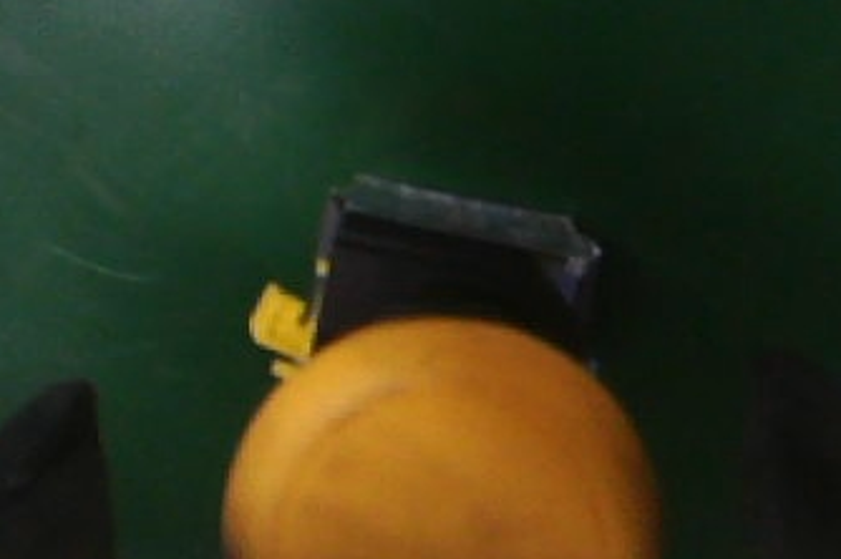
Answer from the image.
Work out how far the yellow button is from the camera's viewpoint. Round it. 11 cm
